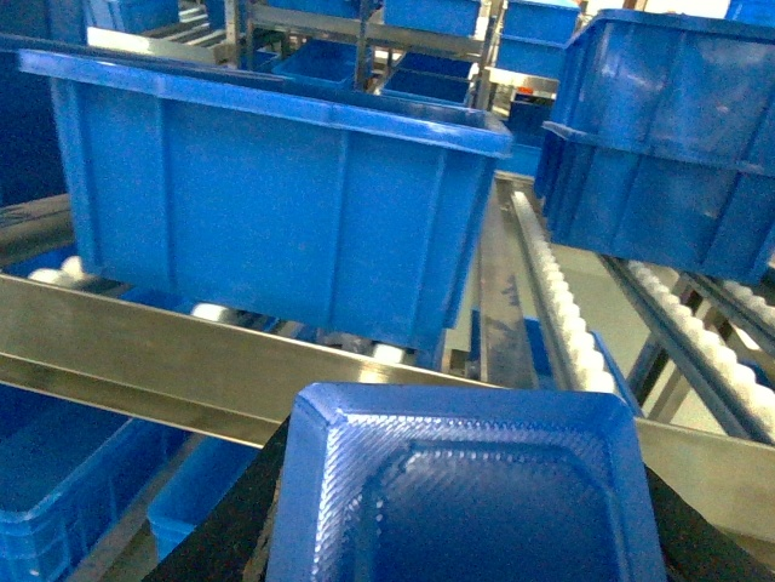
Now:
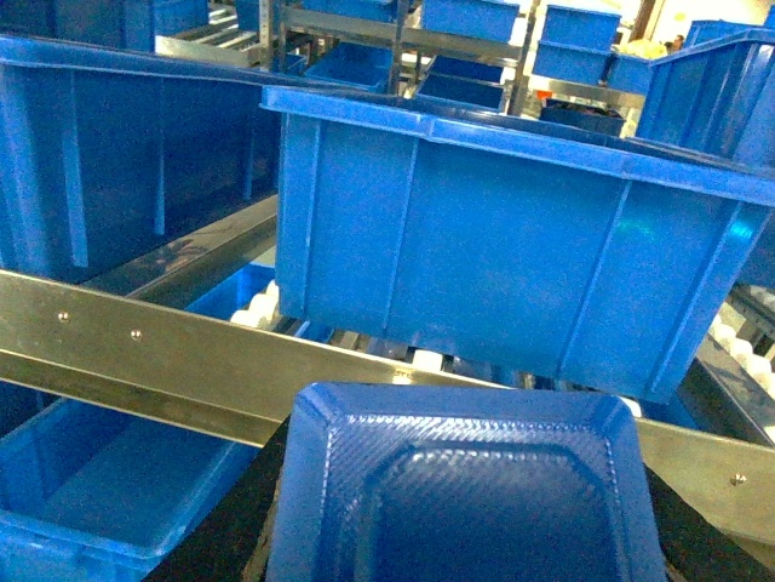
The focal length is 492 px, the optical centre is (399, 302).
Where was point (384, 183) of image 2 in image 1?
[141, 142]
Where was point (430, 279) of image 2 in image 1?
[200, 234]
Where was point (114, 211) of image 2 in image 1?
out of view
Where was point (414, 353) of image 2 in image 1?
[198, 306]
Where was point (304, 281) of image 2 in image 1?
[90, 240]
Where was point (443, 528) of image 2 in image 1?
on the gripper
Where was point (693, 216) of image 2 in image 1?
[415, 165]
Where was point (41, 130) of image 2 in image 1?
out of view
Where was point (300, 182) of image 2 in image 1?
[70, 143]
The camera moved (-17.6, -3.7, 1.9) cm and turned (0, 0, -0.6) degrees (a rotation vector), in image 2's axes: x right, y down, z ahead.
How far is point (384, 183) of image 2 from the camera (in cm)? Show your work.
In image 1: (141, 142)
Lens distortion: small
Without the rotation = (141, 142) rotated by (0, 0, 0.6) degrees = (143, 139)
Parallax in x = 143 - 384 = -241 px
Pixels from centre = 143 - 399 = -256 px
Depth = (focal length * move right - pixels from centre * move ahead) / parallax = (492 * (-17.6) - (-256) * 1.9) / (-241) = (-8659.2 - (-486.4)) / (-241) = -8172.8 / (-241) = 33.9 cm
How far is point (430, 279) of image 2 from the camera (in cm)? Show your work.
In image 1: (200, 234)
Lens distortion: small
Without the rotation = (200, 234) rotated by (0, 0, 0.6) degrees = (201, 232)
Parallax in x = 201 - 430 = -229 px
Pixels from centre = 201 - 399 = -198 px
Depth = (focal length * move right - pixels from centre * move ahead) / parallax = (492 * (-17.6) - (-198) * 1.9) / (-229) = (-8659.2 - (-376.2)) / (-229) = -8283 / (-229) = 36.2 cm
